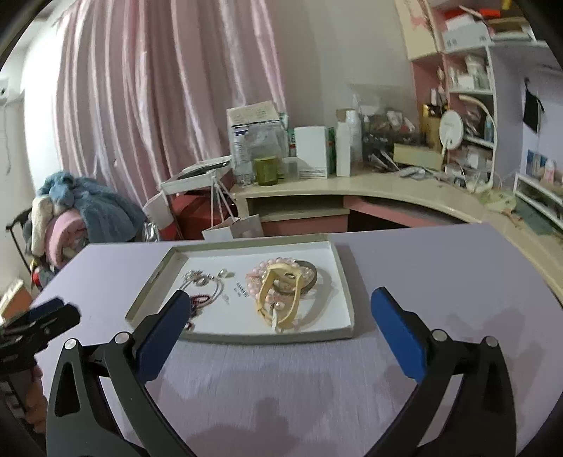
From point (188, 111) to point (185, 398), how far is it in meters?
1.089

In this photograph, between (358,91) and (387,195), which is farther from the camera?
(358,91)

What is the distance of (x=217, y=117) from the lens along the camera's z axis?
3.008 ft

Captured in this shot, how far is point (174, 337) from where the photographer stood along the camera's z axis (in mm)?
83

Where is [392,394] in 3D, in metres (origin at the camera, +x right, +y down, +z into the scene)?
(0.106, 0.158, 0.141)

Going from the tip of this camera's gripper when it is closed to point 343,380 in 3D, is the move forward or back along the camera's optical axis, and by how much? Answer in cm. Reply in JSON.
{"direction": "forward", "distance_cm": 3.9}

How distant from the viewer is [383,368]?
0.169 meters

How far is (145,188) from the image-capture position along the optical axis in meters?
1.016

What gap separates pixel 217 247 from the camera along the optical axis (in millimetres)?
380

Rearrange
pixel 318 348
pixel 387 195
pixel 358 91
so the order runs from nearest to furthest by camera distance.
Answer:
pixel 318 348
pixel 387 195
pixel 358 91

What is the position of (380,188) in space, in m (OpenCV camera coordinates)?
(0.314, -0.128, 0.630)

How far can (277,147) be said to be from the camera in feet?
2.392

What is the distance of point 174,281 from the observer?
0.332 m

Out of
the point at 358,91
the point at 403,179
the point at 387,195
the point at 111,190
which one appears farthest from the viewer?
the point at 111,190

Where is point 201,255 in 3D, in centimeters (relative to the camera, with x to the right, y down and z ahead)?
(-14.8, 5.0, 38.4)

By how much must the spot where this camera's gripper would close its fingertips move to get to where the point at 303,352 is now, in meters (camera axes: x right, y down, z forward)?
(0.023, 0.096, 0.076)

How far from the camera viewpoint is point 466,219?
16.64 inches

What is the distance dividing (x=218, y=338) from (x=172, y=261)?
0.213 metres

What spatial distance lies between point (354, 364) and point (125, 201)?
1.320 metres

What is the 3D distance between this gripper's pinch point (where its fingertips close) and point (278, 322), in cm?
12.1

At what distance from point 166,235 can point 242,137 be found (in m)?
0.478

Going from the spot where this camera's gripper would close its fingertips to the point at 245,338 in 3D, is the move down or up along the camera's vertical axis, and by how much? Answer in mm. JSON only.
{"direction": "down", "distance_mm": 80}

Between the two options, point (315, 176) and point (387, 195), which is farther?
point (315, 176)

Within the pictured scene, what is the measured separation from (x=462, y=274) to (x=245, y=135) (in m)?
0.726

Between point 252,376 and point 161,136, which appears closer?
point 252,376

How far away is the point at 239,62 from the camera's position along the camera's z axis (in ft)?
2.588

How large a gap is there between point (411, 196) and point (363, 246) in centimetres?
34.3
